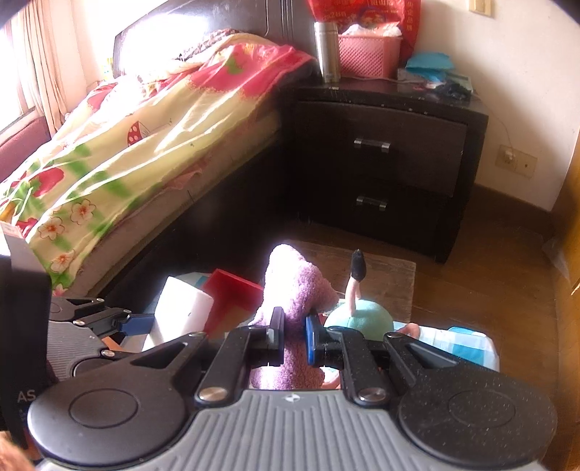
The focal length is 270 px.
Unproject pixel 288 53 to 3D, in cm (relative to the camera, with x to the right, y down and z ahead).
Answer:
(-1.3, -58.5, 63.9)

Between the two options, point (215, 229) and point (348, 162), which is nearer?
point (215, 229)

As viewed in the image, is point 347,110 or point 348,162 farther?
point 348,162

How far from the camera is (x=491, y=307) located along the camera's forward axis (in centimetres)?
62.8

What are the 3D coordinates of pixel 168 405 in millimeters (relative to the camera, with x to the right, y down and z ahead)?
(-28, 34, 49)

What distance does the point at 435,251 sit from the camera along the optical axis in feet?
2.464

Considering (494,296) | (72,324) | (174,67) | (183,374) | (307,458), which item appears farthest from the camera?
(174,67)

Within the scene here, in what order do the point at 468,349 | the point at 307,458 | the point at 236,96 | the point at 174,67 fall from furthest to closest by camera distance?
1. the point at 174,67
2. the point at 236,96
3. the point at 468,349
4. the point at 307,458

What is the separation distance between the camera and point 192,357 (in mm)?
73

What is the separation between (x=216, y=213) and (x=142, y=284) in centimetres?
24.4

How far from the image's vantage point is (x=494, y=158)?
2.518 ft

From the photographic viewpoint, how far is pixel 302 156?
0.770 meters

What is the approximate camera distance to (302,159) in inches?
30.64

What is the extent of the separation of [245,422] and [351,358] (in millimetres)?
37

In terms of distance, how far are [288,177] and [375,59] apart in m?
0.473

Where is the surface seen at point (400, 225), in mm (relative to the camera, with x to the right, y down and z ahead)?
(325, -80, 763)

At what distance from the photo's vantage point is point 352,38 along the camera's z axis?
588 mm

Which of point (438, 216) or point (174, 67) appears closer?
point (438, 216)

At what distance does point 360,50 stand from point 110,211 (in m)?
0.762

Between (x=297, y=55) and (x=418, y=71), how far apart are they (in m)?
0.361

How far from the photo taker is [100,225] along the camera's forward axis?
37.6cm

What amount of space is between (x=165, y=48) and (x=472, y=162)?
148.8 centimetres

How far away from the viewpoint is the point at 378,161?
649 mm
